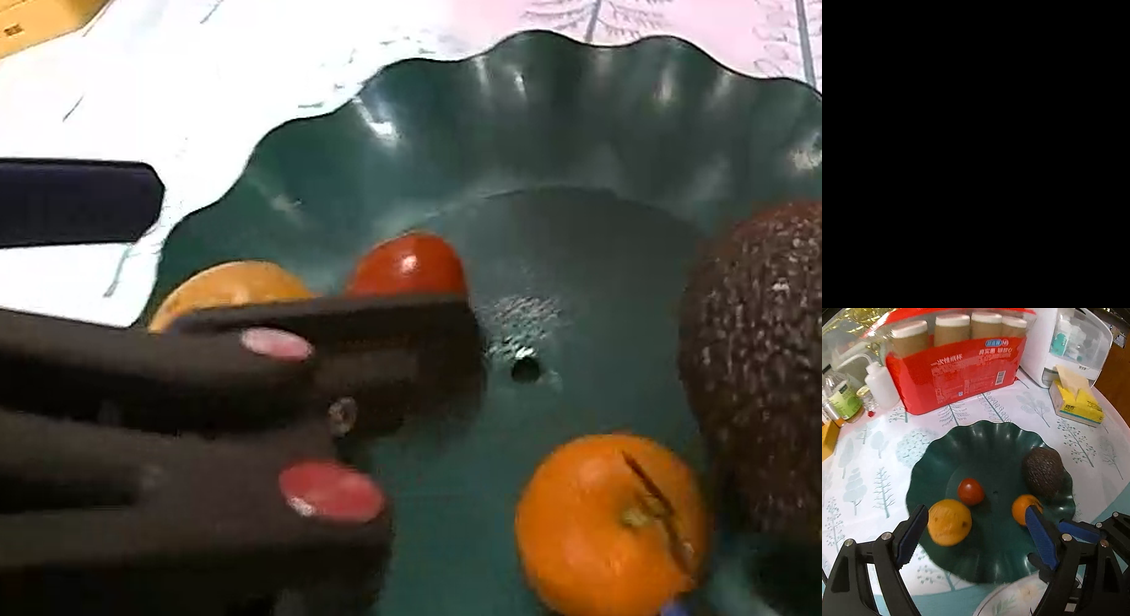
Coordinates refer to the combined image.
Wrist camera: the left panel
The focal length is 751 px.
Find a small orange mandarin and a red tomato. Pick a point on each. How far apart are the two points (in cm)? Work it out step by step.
Small orange mandarin: at (614, 548), depth ≈ 14.2 cm
Red tomato: at (407, 267), depth ≈ 18.5 cm
Gap across the image ≈ 7.8 cm
Depth gap = 18.5 - 14.2 = 4.3 cm
Total distance = sqrt(gap across the image^2 + depth gap^2) = sqrt(7.8^2 + 4.3^2) = 8.9 cm
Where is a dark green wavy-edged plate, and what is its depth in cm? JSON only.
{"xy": [577, 148], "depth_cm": 22.4}
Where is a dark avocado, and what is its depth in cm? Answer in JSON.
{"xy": [816, 363], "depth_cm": 12.9}
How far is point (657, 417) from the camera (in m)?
0.184
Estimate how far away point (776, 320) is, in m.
0.133
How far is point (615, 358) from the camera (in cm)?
19.3
